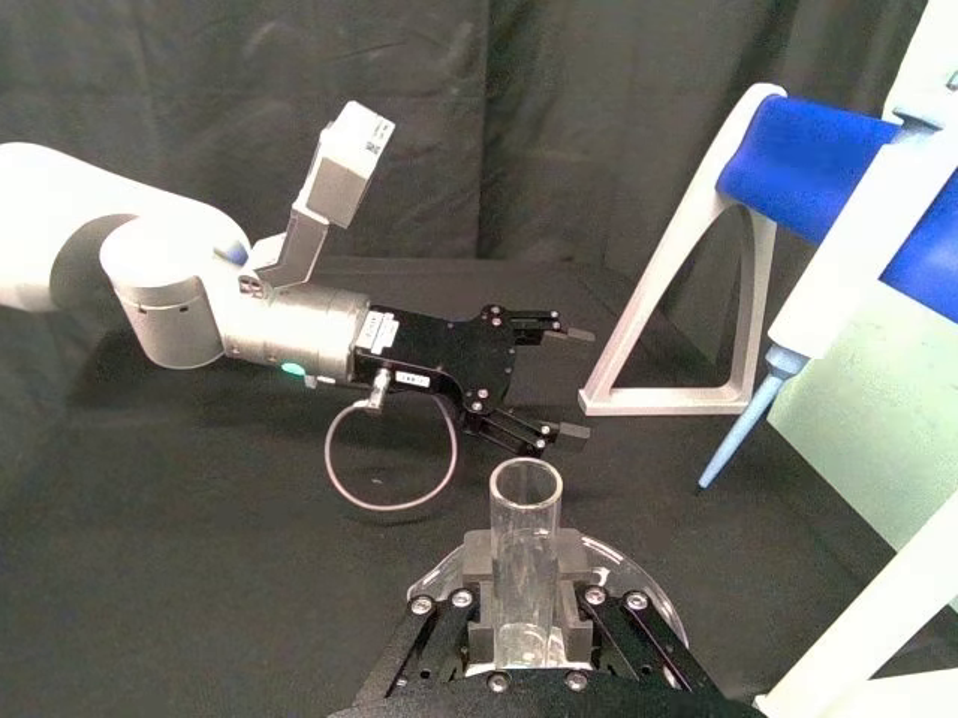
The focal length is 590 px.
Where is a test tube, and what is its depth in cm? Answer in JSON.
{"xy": [524, 485], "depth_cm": 14.6}
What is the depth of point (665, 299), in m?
0.856
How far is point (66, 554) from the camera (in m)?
0.347
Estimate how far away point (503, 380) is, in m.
0.355
